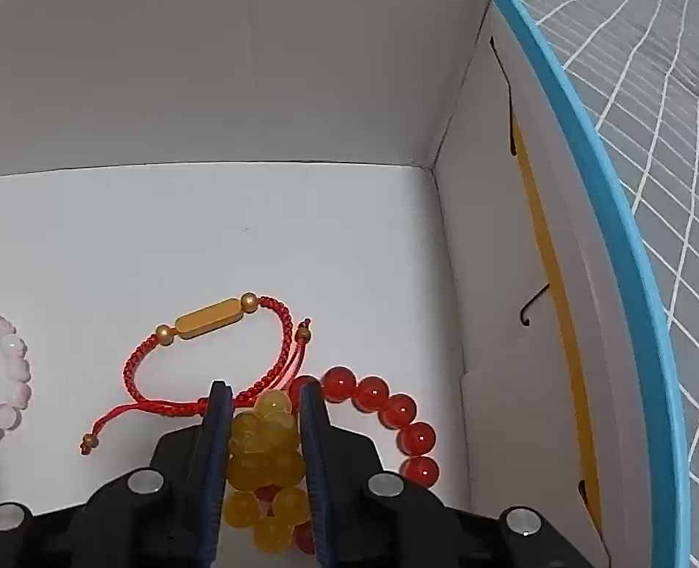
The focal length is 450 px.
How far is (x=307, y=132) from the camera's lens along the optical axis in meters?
0.212

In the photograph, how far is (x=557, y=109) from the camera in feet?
0.369

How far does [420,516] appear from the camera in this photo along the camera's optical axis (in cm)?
6.8

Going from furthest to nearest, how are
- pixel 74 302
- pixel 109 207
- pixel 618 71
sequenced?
pixel 618 71 → pixel 109 207 → pixel 74 302

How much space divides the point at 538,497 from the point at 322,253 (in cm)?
13.9

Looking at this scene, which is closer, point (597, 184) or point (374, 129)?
point (597, 184)

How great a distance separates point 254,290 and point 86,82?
0.125 meters

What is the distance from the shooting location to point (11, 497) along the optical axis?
0.459ft

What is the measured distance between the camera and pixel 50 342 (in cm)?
17.3

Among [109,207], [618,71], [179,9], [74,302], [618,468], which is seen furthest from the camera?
[618,71]

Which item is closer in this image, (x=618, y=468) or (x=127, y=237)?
(x=618, y=468)

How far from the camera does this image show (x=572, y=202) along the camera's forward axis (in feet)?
0.360

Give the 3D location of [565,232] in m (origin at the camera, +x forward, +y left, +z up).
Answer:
(0.114, -0.060, 0.014)

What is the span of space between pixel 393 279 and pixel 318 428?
119 millimetres

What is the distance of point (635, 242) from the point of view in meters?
0.090

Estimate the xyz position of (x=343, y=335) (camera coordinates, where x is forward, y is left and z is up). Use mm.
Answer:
(193, 2, -22)

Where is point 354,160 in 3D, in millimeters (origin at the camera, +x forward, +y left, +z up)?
(233, -4, 65)

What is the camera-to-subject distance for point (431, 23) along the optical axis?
15.9 centimetres

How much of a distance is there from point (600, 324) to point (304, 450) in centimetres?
7.6

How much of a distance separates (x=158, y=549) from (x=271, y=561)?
0.112m

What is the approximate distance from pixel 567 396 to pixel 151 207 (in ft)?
0.652

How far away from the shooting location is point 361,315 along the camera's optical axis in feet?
0.651

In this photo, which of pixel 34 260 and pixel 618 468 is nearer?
pixel 618 468
